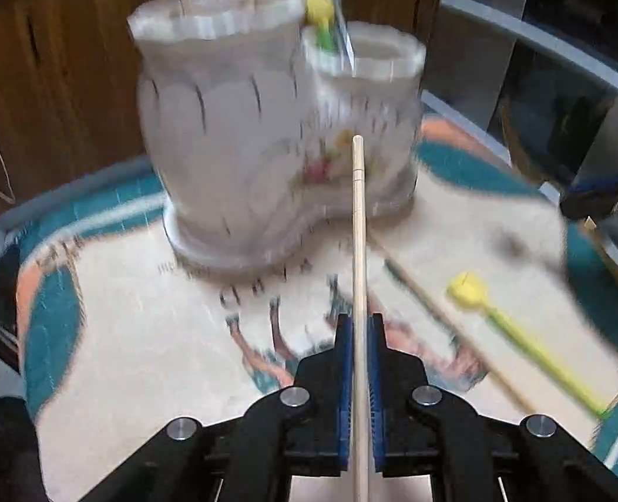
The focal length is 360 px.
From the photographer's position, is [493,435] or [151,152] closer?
[493,435]

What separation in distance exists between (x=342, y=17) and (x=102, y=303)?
24.6cm

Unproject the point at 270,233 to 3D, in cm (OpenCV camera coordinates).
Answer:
(-2.3, -1.0, 21.6)

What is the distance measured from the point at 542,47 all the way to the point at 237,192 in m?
0.49

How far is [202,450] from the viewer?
68 mm

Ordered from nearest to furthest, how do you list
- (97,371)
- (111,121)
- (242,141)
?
(242,141), (97,371), (111,121)

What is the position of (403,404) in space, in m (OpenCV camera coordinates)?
(0.021, 0.037, 0.079)

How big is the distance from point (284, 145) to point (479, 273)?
0.16 m

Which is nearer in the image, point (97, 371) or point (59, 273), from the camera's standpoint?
point (97, 371)

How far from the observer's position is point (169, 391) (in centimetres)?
17.3

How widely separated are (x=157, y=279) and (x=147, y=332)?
3.8 centimetres

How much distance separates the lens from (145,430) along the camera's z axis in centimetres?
15.7

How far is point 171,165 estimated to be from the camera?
6.38 inches

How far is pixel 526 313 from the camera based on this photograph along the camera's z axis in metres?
0.20

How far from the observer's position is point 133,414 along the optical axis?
16.2 centimetres

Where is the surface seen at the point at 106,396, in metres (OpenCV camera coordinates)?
(-0.115, 0.080, 0.167)

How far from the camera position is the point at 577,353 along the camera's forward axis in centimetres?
18.1

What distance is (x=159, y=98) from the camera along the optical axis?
0.14m

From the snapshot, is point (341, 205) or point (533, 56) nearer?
point (341, 205)

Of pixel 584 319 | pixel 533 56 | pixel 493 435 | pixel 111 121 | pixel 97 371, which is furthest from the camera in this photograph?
pixel 111 121

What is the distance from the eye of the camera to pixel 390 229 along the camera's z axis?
25.8cm

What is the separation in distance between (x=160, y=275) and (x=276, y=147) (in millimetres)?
119

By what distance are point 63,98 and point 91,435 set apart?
983 mm
